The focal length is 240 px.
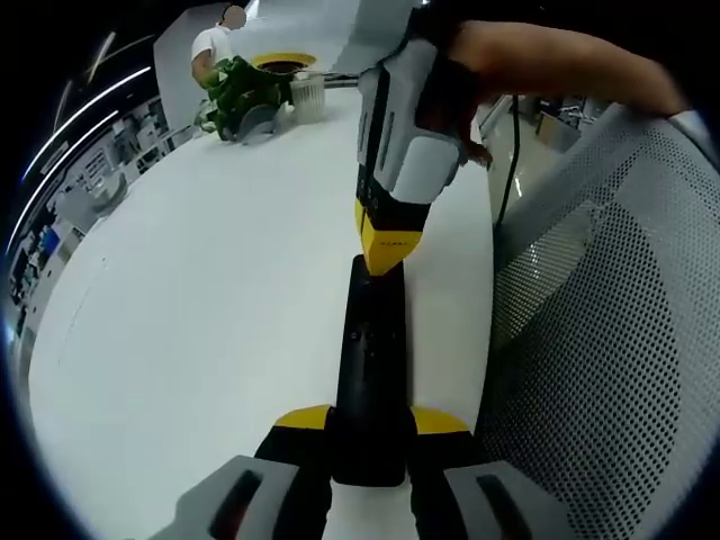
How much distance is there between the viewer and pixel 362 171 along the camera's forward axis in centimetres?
13.4

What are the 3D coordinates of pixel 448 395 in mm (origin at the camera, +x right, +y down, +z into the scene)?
(44, 62, 122)

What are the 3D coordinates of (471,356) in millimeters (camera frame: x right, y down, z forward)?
(63, 43, 135)

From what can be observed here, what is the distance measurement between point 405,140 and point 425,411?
11.3 centimetres

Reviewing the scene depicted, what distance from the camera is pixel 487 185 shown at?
26.2 cm

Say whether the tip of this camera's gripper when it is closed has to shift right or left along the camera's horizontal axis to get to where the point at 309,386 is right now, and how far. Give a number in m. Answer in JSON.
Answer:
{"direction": "left", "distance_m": 0.034}

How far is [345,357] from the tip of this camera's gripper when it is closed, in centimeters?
1.8

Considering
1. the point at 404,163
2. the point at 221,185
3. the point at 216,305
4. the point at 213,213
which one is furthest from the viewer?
the point at 221,185

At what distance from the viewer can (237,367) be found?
133mm

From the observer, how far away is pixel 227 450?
9.9 cm

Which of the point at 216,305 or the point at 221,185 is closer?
the point at 216,305

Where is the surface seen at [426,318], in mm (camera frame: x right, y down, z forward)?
(37, 21, 153)

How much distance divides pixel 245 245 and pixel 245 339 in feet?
0.328

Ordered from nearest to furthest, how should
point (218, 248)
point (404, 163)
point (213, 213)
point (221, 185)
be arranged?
1. point (404, 163)
2. point (218, 248)
3. point (213, 213)
4. point (221, 185)

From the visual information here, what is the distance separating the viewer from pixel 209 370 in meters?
0.130

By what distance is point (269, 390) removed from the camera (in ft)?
0.411

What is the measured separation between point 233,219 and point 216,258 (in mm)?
60

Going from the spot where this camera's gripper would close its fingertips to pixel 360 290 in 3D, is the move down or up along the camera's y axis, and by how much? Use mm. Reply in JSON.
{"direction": "up", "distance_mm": 48}

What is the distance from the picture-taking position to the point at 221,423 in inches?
4.29

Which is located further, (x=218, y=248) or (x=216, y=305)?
(x=218, y=248)

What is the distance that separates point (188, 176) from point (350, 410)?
54.1 cm

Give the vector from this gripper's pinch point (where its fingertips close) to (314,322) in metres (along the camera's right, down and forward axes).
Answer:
(-0.035, -0.027, 0.029)

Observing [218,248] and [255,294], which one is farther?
[218,248]

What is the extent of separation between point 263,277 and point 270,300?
0.085 ft

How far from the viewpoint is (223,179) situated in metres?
0.306

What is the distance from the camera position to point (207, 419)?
10.9 cm

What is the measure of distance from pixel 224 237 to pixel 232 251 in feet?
0.100
